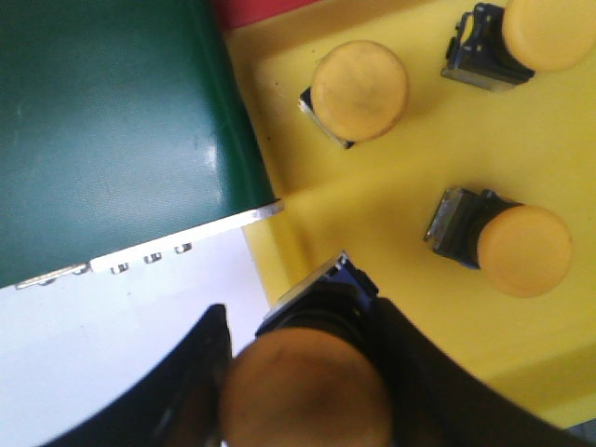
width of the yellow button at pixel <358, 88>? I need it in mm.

38

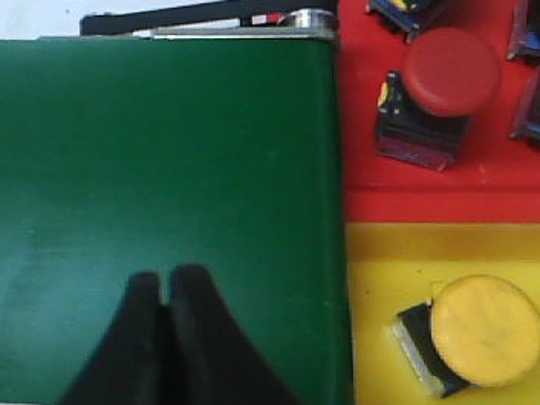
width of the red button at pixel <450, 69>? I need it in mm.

36

